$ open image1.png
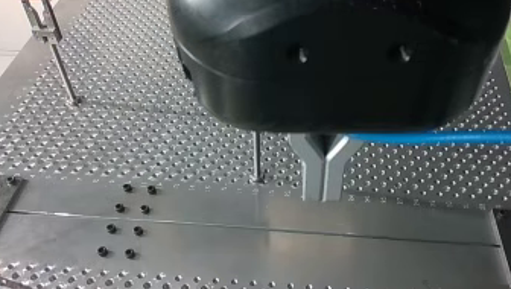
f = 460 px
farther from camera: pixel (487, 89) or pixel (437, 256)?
Pixel (487, 89).
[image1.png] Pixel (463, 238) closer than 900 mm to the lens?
Yes.
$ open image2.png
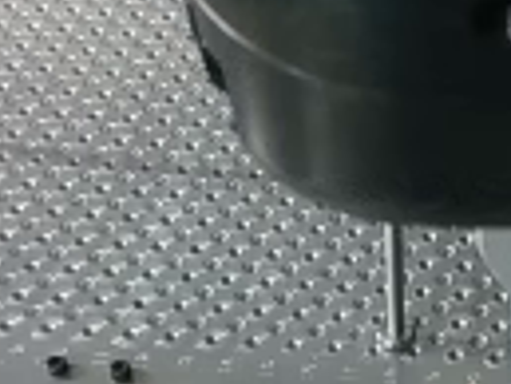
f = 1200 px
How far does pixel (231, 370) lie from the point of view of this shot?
585 mm.
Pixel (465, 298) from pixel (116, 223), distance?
193 mm.
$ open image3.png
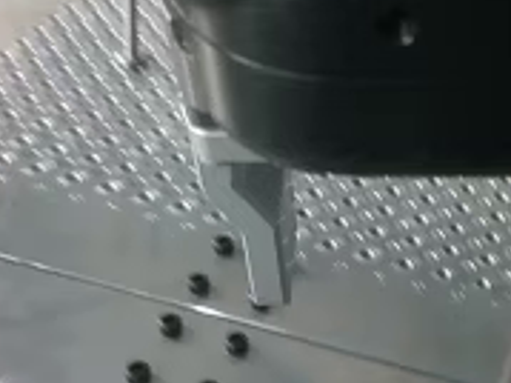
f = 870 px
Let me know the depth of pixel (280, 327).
390 mm.
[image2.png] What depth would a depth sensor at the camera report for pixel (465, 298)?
603 mm.
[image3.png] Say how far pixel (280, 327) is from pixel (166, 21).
314 mm.
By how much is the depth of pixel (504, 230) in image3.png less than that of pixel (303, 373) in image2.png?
121 mm.
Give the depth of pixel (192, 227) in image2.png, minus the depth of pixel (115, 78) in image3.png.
95 mm.
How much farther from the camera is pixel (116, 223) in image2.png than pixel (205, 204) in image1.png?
102 mm.
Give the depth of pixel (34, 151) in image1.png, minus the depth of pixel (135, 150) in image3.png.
132 mm.
